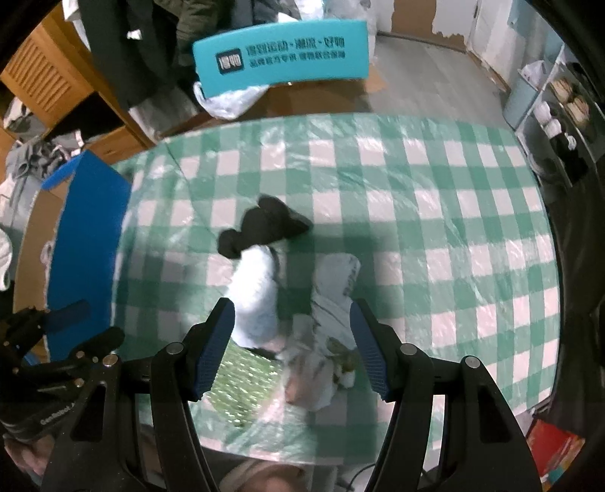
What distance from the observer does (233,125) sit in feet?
0.909

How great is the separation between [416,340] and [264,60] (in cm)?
50.4

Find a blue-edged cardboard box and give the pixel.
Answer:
(81, 242)

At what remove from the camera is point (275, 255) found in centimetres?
24.3

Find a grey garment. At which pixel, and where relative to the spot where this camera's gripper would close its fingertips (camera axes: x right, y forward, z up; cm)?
(332, 291), offset (3.2, 6.0, -0.2)

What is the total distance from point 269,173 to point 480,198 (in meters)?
0.269

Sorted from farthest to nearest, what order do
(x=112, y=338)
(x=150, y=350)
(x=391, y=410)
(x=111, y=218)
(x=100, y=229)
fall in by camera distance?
1. (x=111, y=218)
2. (x=100, y=229)
3. (x=150, y=350)
4. (x=391, y=410)
5. (x=112, y=338)

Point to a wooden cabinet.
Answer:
(41,75)

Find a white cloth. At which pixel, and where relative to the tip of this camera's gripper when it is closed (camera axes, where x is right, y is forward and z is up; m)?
(257, 295), offset (-0.032, 0.068, -0.007)

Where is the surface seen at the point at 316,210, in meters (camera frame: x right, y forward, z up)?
(0.025, 0.251, 0.038)

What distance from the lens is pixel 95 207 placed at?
226 millimetres

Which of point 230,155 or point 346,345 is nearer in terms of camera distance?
point 346,345

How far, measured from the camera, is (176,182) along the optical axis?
0.273m

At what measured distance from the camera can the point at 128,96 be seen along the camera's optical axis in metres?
0.390

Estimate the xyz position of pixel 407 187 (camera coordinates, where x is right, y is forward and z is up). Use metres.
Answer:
(0.131, 0.240, 0.065)

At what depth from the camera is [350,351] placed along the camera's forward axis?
0.177 m

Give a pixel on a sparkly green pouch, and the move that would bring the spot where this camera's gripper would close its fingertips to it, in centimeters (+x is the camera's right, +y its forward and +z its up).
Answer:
(242, 382), offset (-4.8, 5.6, -9.0)

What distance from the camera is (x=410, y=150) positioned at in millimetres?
244

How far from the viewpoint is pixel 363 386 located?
0.185 meters

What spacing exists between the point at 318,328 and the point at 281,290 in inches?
2.57

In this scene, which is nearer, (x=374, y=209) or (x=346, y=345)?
(x=346, y=345)

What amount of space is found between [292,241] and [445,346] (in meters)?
0.199

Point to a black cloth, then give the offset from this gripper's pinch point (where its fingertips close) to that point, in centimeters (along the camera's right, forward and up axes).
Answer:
[264, 227], offset (-2.7, 8.7, 5.3)
